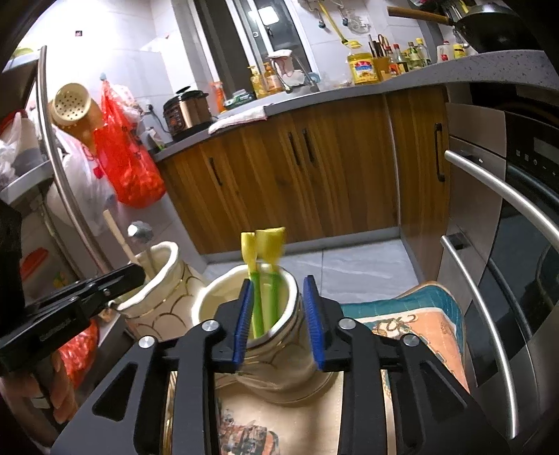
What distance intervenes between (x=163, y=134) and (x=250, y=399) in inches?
54.44

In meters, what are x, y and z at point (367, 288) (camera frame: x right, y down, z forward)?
(0.386, 0.254, 0.873)

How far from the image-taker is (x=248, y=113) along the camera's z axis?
2.655 feet

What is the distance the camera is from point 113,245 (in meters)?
0.714

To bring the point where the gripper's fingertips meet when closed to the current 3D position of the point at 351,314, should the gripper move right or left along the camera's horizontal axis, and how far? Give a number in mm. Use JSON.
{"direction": "right", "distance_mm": 84}

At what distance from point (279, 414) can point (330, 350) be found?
0.159 m

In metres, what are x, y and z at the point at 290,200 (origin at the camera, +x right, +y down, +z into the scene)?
(0.051, -0.149, 1.034)

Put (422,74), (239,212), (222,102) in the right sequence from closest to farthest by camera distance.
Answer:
(422,74) < (239,212) < (222,102)

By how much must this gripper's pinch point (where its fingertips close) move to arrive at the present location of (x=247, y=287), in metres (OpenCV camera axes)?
(-0.018, -0.007, -0.019)

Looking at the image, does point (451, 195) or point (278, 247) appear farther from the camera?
point (451, 195)

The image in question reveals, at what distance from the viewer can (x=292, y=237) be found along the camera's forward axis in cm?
115.2

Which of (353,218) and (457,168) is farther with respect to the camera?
(353,218)

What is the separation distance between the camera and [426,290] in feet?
0.761

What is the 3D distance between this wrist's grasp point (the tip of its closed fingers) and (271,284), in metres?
0.030

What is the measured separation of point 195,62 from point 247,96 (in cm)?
51.1

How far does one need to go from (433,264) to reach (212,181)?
40.86 inches

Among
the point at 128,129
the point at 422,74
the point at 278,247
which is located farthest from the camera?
the point at 128,129

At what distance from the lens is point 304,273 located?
1083mm

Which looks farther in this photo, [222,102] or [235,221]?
[222,102]

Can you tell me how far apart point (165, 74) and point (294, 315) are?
68.13 inches

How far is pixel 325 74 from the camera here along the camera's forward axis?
1.070 m

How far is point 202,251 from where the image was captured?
1.334 m

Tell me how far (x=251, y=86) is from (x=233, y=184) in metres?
0.873

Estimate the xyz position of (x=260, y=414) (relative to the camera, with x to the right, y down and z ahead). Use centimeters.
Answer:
(-2.0, 18.1, 15.6)

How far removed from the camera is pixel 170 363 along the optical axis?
6.4 centimetres

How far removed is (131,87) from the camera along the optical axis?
81.5 cm

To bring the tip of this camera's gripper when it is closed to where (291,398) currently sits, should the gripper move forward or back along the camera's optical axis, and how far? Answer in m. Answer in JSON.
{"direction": "forward", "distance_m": 0.021}
